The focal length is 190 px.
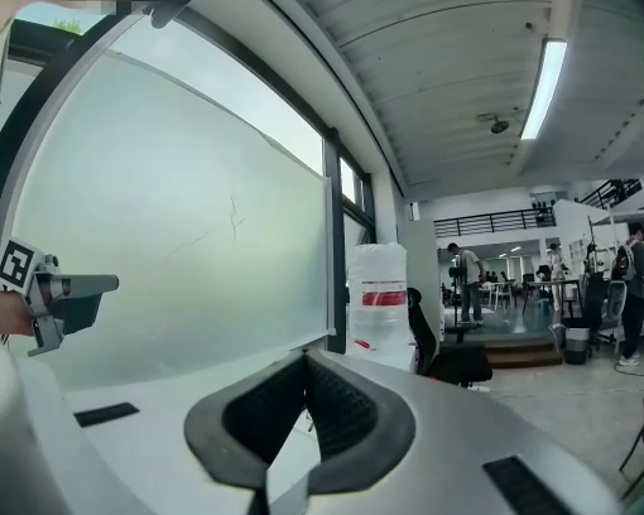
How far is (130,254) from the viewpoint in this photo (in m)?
0.43

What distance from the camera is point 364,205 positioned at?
7.443ft

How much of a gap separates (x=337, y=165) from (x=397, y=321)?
4.338ft

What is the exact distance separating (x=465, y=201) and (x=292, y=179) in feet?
20.27

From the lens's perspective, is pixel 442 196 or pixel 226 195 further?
pixel 442 196

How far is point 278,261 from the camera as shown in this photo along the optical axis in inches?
39.76

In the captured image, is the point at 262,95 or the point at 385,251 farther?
the point at 262,95

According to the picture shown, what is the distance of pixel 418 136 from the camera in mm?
1939

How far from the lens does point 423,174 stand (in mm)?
2734

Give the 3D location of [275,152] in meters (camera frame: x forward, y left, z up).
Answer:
(1.034, 0.271, 0.639)

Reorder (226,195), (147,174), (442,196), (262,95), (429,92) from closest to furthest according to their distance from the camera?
(147,174)
(226,195)
(262,95)
(429,92)
(442,196)

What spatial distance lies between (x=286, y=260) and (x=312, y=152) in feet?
3.16

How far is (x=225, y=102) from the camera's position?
734 millimetres

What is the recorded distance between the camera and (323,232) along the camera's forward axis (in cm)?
143.2

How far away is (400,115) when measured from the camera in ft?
5.43

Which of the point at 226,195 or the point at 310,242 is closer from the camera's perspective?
the point at 226,195

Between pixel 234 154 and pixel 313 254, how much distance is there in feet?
2.59

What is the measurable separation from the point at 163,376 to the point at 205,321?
0.26 m

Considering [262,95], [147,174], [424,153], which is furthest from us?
[424,153]

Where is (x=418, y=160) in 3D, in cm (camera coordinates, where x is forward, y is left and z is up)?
(240.4, -139.6, 136.2)

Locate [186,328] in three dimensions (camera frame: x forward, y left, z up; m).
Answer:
(0.572, 0.491, -0.266)

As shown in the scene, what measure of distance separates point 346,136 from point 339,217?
0.92 metres

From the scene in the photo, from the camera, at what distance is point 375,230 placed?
2.23 m
